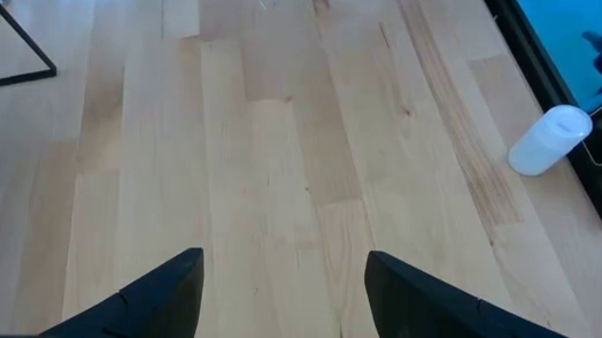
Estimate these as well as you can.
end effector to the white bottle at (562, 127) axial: 7 in
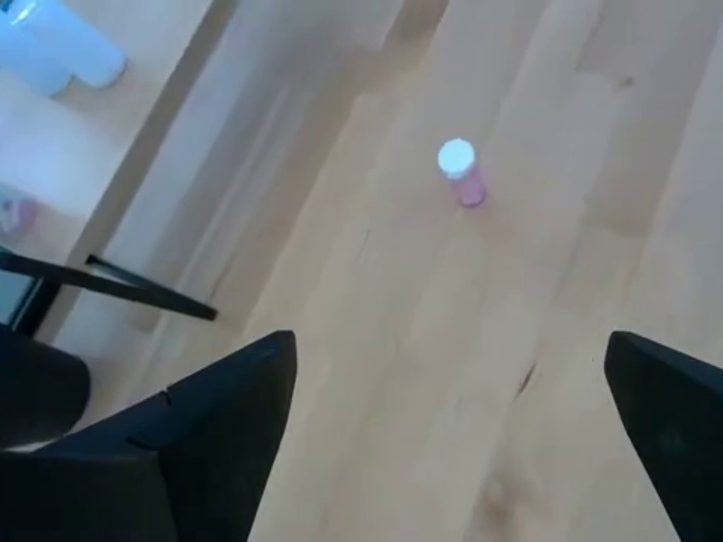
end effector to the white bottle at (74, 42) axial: 10 in
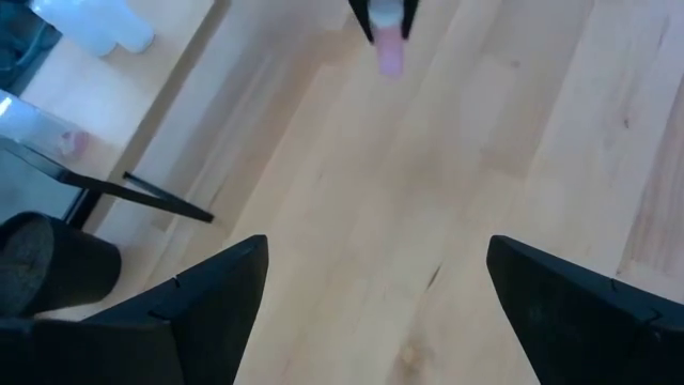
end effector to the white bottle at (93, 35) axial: 11 in
